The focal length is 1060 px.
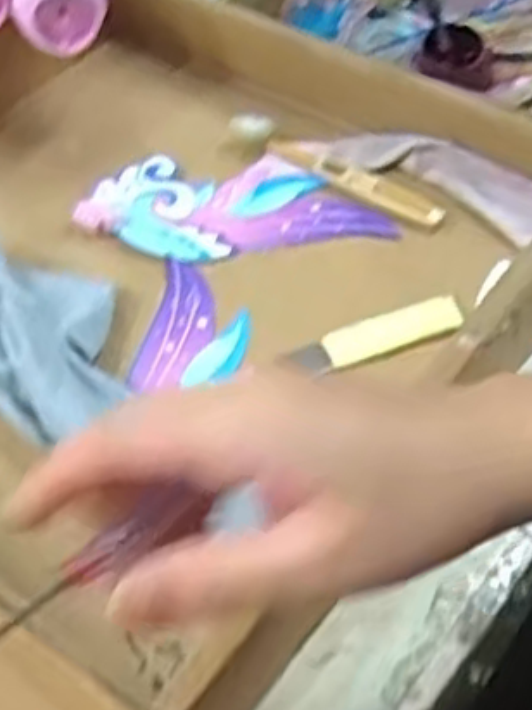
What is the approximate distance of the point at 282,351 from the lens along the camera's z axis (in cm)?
51.6

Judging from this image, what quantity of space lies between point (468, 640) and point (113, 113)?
378mm

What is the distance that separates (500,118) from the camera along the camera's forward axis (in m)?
0.542

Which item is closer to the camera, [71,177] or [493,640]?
[493,640]

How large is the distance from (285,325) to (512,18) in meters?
0.281

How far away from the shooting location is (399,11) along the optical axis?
0.658 meters

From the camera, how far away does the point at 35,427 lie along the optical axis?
1.562 ft

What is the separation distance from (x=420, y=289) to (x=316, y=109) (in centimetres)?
14.3

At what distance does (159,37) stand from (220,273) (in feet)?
0.718

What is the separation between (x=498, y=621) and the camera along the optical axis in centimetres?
43.2

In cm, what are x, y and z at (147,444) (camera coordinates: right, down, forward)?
(-3.1, 2.3, 27.9)

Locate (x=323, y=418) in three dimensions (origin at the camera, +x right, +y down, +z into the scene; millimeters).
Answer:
(15, 17, 286)

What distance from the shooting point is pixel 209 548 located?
0.907 feet

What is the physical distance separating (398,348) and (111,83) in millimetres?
274

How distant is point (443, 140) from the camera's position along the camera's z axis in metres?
0.567

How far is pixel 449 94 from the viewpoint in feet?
1.824

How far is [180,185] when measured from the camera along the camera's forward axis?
1.931 ft

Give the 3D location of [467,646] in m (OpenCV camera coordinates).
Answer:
(0.079, 0.115, 0.425)

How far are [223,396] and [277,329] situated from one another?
0.241 metres
